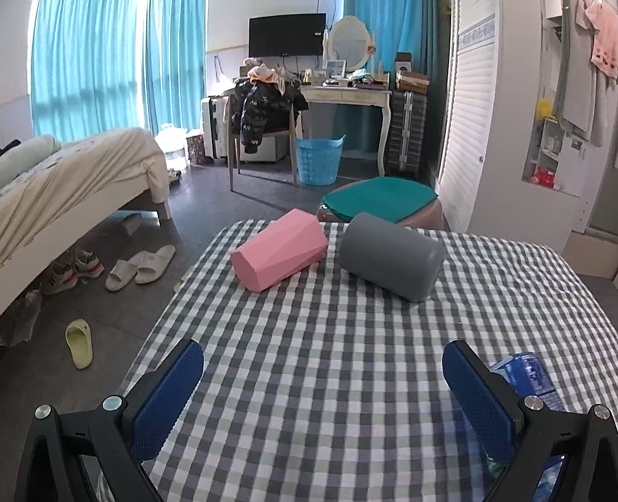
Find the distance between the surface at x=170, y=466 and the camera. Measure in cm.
The surface at x=170, y=466 sits about 14.8 centimeters away.
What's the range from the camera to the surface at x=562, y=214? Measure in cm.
Around 98.2 centimeters.
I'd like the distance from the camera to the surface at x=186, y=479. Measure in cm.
I'd estimate 14.1 centimeters.
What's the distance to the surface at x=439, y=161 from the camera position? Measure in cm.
Maybe 189.9 centimeters.
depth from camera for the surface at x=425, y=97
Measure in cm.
Looks like 186.2 centimeters.
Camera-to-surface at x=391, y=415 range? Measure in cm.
Roughly 19.0 centimeters.
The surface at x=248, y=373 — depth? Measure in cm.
22.6 centimeters or so.
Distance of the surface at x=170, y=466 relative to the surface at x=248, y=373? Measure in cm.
Roughly 10.6 centimeters in a straight line.
